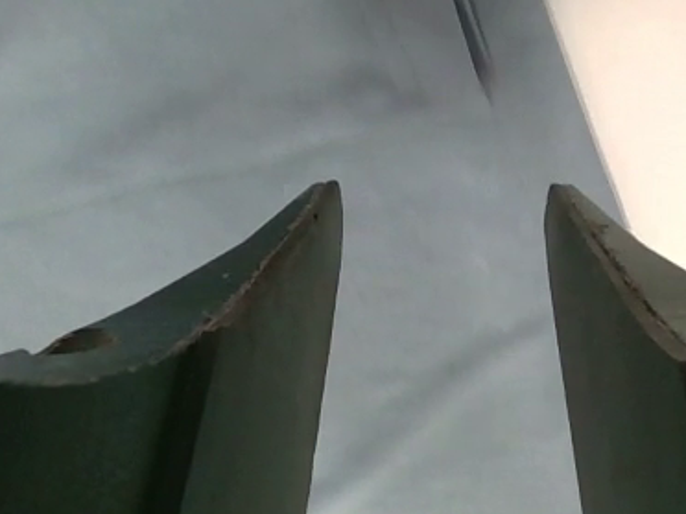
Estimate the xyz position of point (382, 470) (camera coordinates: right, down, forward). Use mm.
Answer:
(17, 84, 286)

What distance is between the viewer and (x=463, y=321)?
243mm

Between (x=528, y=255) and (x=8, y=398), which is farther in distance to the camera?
(x=528, y=255)

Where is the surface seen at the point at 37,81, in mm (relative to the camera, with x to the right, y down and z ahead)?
(-96, -56, 232)

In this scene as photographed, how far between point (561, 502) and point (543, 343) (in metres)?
0.078

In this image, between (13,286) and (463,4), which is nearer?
(463,4)

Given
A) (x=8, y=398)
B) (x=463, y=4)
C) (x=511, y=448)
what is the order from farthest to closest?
(x=511, y=448) → (x=463, y=4) → (x=8, y=398)

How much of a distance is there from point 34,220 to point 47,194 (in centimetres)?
1.2

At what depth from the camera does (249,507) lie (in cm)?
8.8

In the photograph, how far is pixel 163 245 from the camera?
253mm

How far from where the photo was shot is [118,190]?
0.805ft

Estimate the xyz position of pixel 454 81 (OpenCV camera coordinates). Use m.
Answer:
(0.033, -0.051, 0.202)

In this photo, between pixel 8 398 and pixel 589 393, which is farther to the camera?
pixel 589 393

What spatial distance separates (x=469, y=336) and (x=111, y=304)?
130mm

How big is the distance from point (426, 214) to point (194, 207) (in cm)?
7.8

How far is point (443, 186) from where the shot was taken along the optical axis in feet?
0.720

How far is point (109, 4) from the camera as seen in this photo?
213mm

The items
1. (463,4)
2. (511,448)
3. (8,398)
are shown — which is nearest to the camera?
(8,398)

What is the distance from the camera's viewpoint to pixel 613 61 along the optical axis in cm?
18.6

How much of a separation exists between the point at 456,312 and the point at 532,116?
75 mm

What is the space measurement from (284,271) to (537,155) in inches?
5.21

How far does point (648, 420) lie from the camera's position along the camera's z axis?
0.075 meters

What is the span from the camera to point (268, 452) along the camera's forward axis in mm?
94
